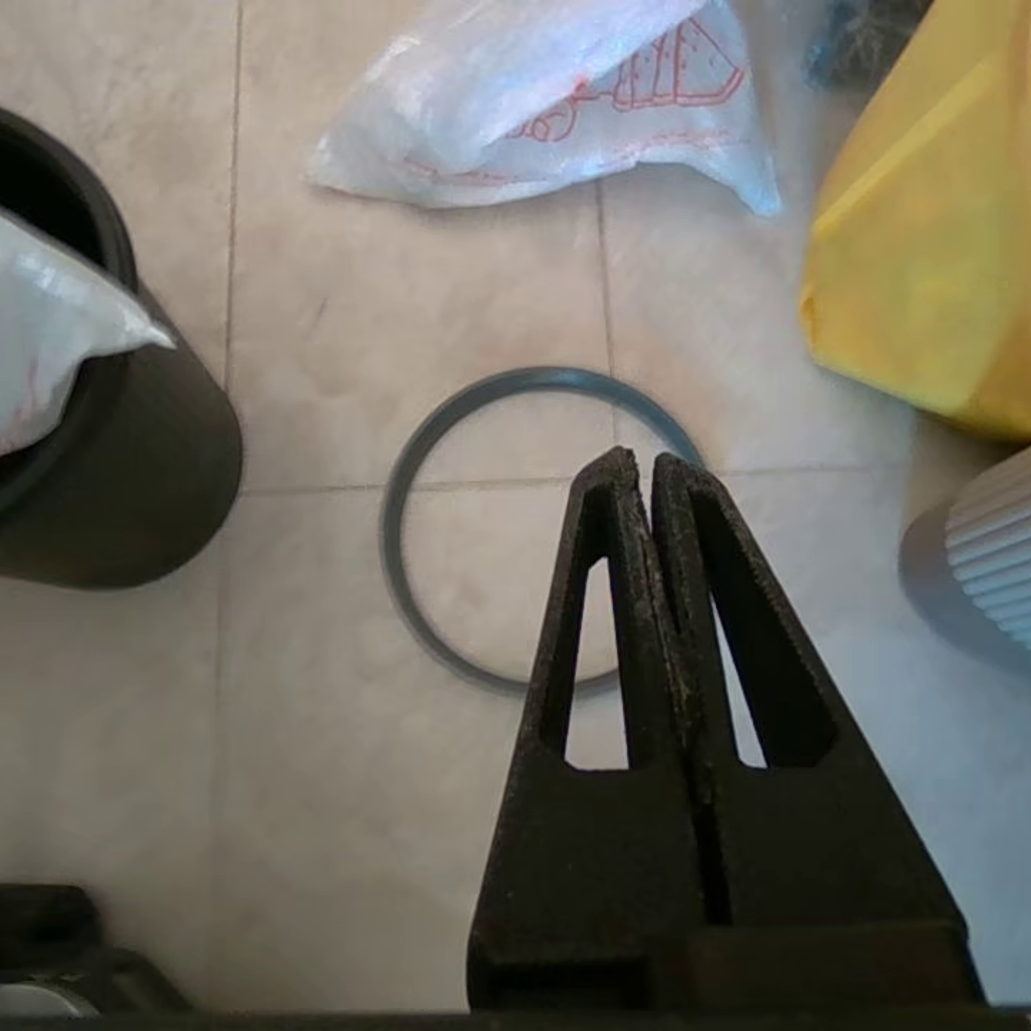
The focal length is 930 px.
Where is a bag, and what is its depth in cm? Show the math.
Pixel: (530, 95)
Edge pixels: (350, 98), (756, 107)
Size in pixels = √((756 - 350)² + (107 - 98)²) = 406 px
Physical size ≈ 31.4 cm
Depth = focal length · physical size / size in pixels = 930 · 31.4 / 406 = 71.9 cm
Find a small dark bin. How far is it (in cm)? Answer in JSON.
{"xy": [90, 510], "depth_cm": 50.3}
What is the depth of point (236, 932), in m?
0.635
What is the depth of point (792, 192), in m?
0.764
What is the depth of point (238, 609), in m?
0.682
